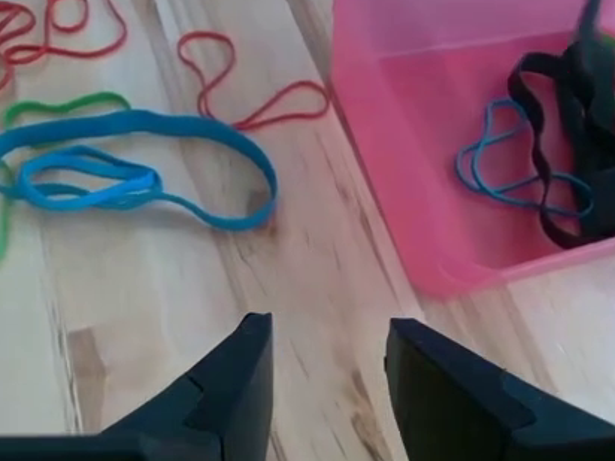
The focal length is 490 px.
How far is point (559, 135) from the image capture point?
323 millimetres

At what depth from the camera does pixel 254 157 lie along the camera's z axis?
0.918ft

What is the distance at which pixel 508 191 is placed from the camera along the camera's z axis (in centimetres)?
29.8

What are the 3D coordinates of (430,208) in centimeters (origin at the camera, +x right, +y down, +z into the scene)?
(5.2, -0.9, 21.0)

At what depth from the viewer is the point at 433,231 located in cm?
21.3

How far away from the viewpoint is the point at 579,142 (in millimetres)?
316

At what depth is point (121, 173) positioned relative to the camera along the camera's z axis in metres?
0.263

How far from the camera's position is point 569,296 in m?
0.276

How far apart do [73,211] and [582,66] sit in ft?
1.080

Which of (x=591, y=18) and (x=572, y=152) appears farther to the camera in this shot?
(x=591, y=18)

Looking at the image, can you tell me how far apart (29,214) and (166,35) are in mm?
146

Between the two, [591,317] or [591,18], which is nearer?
[591,317]

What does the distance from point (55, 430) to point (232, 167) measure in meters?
0.160

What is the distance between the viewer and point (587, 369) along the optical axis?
25.8 cm

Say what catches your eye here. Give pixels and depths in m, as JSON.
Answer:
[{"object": "pale wood table", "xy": [147, 314], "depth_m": 0.236}]

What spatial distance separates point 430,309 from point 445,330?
0.52 inches

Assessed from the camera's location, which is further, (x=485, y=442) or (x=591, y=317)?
(x=591, y=317)

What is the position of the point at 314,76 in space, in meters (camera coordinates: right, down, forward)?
(0.004, -0.099, 0.318)
